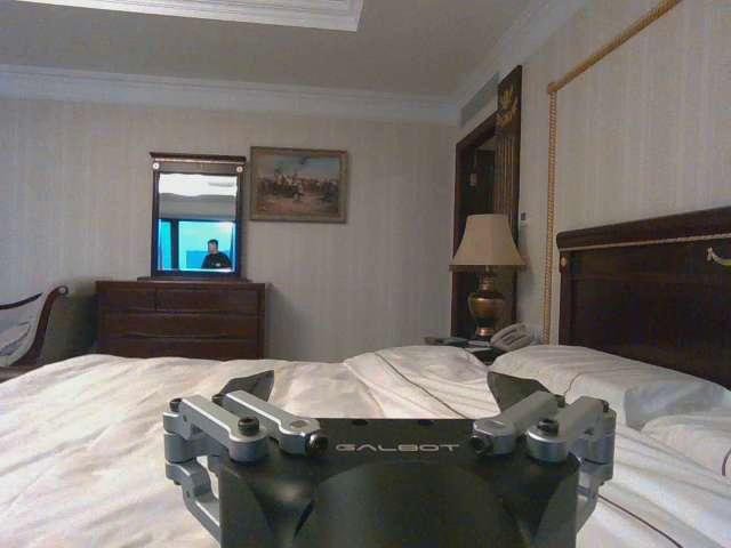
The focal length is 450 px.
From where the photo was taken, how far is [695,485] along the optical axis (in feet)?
1.796

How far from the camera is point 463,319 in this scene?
374.6cm

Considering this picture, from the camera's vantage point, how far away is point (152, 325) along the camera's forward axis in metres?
3.118

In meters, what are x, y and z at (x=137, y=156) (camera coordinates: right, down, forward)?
(-1.782, -0.965, 3.560)

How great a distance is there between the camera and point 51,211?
3.483 m

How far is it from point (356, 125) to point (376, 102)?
0.263 meters

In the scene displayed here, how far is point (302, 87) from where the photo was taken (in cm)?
367.3

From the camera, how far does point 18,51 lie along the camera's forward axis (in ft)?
10.273

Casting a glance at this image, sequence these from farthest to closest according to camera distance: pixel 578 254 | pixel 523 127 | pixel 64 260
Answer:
pixel 64 260 → pixel 523 127 → pixel 578 254

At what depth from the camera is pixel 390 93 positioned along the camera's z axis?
3.769 m

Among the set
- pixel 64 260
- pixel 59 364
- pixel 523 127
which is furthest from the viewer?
pixel 64 260

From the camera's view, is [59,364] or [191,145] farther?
[191,145]

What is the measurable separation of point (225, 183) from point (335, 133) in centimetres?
100.2

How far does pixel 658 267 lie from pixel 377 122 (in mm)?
2749

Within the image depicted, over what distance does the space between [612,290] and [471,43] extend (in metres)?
2.007

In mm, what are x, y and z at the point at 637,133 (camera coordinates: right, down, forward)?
(1079, -562, 1724)

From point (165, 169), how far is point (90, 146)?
1.961 ft

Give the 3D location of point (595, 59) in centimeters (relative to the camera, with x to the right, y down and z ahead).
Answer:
(105.3, -97.5, 198.5)

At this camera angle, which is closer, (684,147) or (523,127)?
(684,147)

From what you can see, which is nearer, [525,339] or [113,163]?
[525,339]

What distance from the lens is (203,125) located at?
11.887ft

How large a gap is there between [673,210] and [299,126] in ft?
9.491

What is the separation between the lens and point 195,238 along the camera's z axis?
3606 mm
